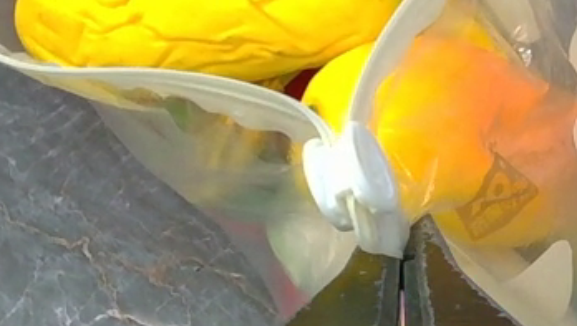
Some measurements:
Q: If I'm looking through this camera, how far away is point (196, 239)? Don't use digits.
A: Fifteen inches
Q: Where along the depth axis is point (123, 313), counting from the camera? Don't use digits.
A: Fifteen inches
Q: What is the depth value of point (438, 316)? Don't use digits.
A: Three inches
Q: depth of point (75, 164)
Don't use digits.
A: Seventeen inches
